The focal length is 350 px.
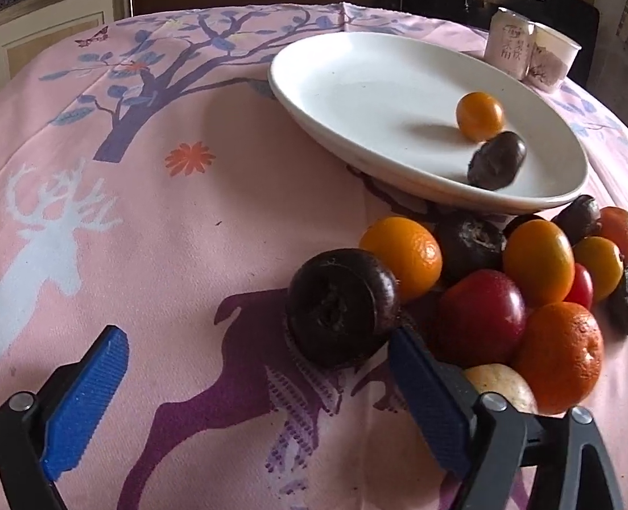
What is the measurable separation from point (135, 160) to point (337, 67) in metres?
0.191

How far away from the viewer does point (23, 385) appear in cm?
10.3

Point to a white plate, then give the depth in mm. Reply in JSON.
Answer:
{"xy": [318, 90], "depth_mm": 254}

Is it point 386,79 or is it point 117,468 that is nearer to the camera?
point 117,468

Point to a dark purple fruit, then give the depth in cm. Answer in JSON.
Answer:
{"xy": [496, 160], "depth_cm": 17.5}

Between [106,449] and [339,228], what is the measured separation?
14.6cm

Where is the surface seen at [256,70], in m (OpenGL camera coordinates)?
(-0.048, 0.170, -0.289)

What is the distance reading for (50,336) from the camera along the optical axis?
0.395 feet

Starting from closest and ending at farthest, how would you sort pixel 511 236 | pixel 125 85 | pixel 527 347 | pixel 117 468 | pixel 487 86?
1. pixel 117 468
2. pixel 527 347
3. pixel 511 236
4. pixel 125 85
5. pixel 487 86

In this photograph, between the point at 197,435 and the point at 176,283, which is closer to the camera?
the point at 197,435

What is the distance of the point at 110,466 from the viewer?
0.095 meters

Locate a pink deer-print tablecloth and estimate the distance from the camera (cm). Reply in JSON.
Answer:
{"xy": [147, 232], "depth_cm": 16.3}

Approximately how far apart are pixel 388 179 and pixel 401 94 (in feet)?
0.483

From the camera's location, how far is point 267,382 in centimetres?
12.6

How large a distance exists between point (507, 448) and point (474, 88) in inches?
13.11

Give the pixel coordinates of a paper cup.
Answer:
(554, 53)

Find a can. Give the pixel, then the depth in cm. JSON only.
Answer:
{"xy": [509, 42], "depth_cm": 33.2}

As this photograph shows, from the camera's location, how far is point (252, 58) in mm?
314

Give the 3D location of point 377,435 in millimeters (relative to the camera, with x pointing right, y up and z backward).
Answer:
(26, -67, -117)

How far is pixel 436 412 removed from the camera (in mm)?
84

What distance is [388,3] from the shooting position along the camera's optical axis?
0.922 metres

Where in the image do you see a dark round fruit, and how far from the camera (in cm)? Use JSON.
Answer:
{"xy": [341, 309], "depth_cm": 12.2}

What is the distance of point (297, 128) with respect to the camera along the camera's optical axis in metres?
0.228
